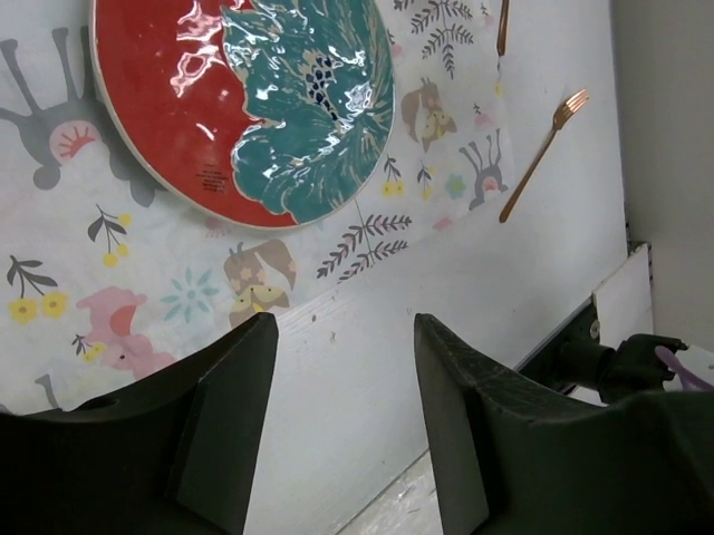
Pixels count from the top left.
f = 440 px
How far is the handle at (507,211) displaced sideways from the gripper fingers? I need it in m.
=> Right: 0.18 m.
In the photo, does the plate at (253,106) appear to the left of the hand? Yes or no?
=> Yes.
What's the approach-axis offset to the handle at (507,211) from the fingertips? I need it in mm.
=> Roughly 291 mm.
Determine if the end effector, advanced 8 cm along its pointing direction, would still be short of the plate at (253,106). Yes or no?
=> Yes.
